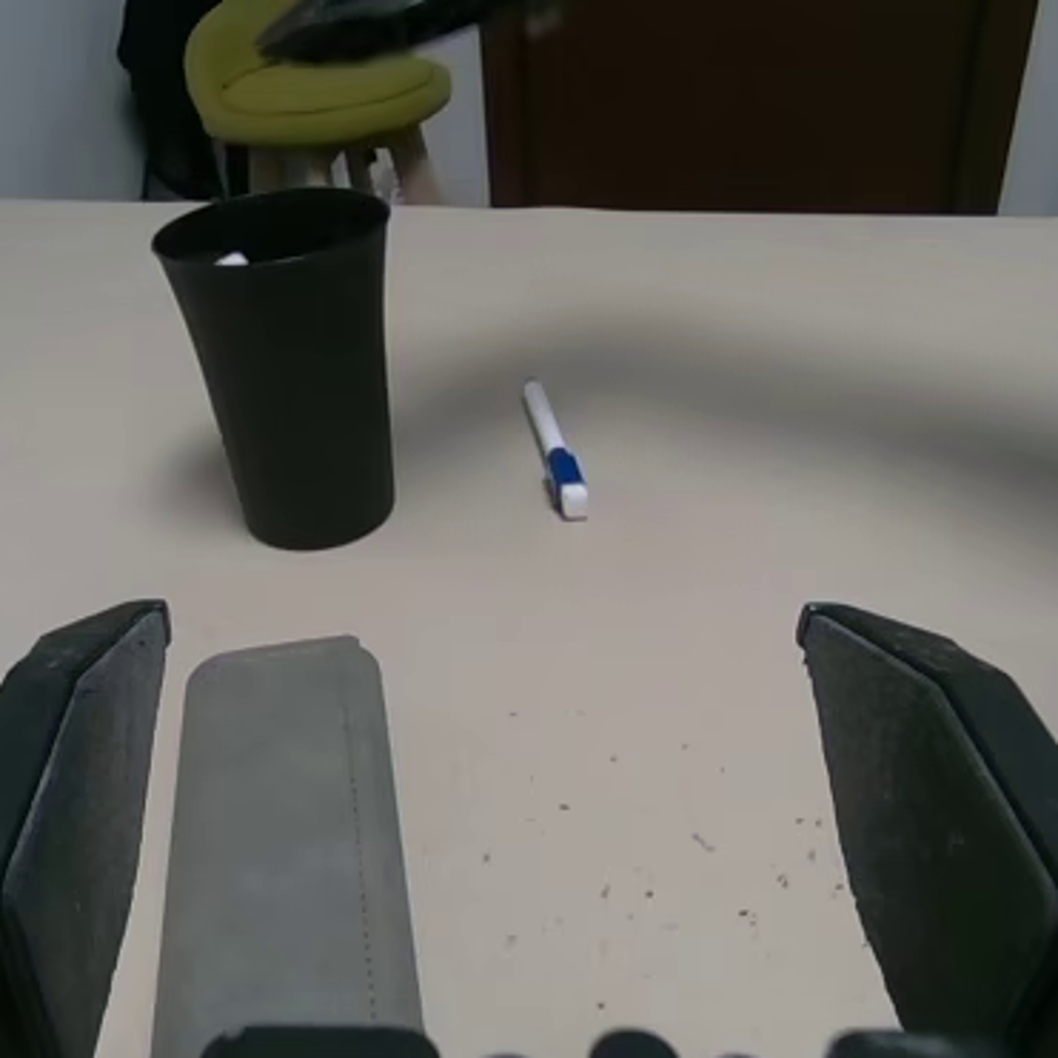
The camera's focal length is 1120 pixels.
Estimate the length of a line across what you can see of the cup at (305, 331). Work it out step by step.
Actual span ≈ 13.0 cm
Edges: (259, 194), (372, 530)
Span in pixels = √((372 - 259)² + (530 - 194)²) = 354 px
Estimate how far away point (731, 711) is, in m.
0.323
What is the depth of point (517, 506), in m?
0.429
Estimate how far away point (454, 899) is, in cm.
28.0
